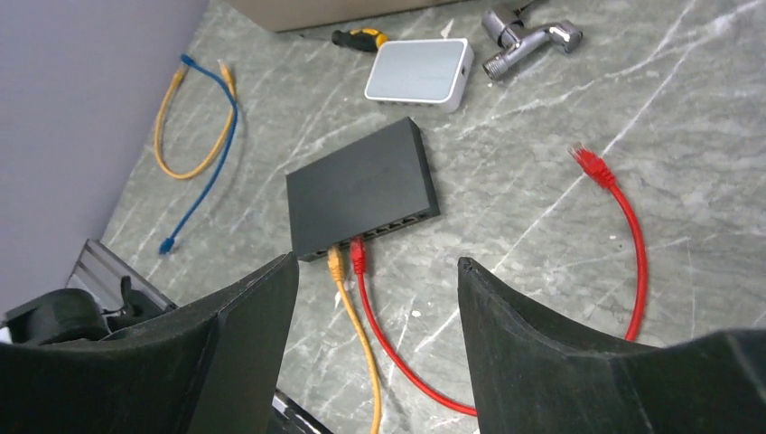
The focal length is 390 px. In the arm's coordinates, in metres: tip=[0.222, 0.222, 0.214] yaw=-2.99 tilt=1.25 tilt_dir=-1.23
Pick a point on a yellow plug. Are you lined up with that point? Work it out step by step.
Yellow plug: at (337, 262)
Going straight down, the gripper lands at: (509, 309)
Error right in the picture: about -0.159 m
Error up in the picture: about 0.051 m
Picture right, in the arm's axes = (cos(yaw), sin(yaw)) = (cos(-2.99), sin(-2.99)) = (-0.989, -0.151)
Picture up, in the arm's axes = (-sin(yaw), cos(yaw)) = (0.151, -0.989)
Move = error right * picture right + error up * picture up = -0.159 * (-0.989, -0.151) + 0.051 * (0.151, -0.989) = (0.165, -0.026) m
New position = tip + move = (0.222, 0.222) + (0.165, -0.026) = (0.387, 0.196) m
Length of the move = sqrt(0.165^2 + (-0.026)^2) = 0.167 m
Lined up (within 0.02 m)? 0.167 >= 0.02, so no
